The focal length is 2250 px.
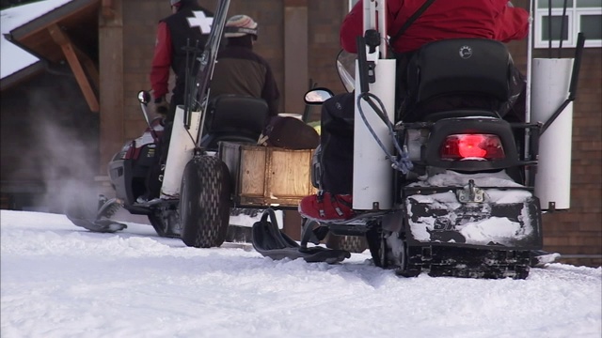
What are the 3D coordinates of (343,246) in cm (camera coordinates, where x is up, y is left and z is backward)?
(-58, -32, -1672)

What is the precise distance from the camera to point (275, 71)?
2911cm

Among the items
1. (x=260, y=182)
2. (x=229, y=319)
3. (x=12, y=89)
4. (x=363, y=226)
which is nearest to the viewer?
(x=229, y=319)

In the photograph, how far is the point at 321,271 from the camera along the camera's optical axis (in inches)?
394

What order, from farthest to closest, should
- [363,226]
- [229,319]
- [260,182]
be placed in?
1. [260,182]
2. [363,226]
3. [229,319]

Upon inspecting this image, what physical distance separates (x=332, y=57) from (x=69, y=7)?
412 cm

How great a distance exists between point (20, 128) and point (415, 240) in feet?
108

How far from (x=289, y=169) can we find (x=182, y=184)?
2.75 ft

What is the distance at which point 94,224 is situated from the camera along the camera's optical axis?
19578 millimetres

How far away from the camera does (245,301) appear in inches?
329

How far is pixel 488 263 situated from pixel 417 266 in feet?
1.01

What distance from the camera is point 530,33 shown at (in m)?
10.2

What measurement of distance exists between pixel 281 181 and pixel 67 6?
51.6 feet

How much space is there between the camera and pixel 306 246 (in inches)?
480

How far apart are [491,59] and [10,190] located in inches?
1269

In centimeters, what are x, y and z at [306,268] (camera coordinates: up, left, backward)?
(-46, -2, -1045)

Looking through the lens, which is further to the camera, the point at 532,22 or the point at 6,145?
the point at 6,145

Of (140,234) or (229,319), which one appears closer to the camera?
(229,319)

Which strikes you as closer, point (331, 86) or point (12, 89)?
point (331, 86)

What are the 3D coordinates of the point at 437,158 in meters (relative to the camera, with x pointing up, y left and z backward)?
(0.05, -0.57, -9.41)

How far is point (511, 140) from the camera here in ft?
31.1

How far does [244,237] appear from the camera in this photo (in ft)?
57.2

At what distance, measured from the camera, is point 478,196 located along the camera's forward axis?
30.6 ft
